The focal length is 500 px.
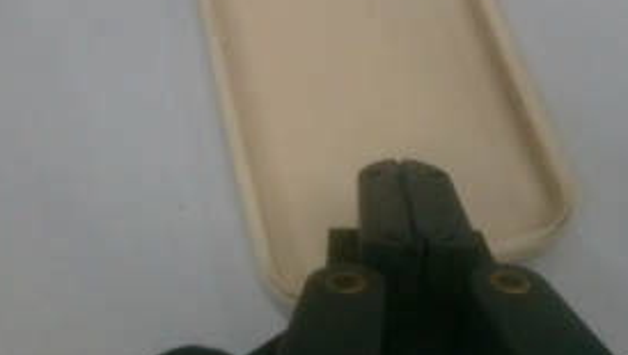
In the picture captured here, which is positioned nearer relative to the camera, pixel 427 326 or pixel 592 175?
pixel 427 326

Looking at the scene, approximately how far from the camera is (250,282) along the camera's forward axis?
0.433 ft

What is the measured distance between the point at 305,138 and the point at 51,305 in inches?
3.15

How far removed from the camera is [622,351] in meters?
0.116

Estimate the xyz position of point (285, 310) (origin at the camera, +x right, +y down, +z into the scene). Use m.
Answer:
(-0.007, 0.034, 0.129)

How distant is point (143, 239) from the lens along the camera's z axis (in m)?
0.139

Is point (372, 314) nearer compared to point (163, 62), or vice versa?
point (372, 314)

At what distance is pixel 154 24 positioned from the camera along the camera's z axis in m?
0.159

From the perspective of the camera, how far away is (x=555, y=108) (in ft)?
0.448

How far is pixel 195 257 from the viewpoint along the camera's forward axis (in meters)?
0.135

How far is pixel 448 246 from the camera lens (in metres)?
0.073

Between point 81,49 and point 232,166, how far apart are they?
6.4 centimetres

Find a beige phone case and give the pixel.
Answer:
(360, 40)

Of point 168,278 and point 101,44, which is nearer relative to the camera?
point 168,278

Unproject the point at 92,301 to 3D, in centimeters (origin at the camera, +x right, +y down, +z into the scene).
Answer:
(-5.7, 3.2, 13.5)

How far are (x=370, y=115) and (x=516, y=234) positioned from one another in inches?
2.03

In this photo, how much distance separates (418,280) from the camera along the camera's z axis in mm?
75

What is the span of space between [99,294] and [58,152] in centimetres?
4.4
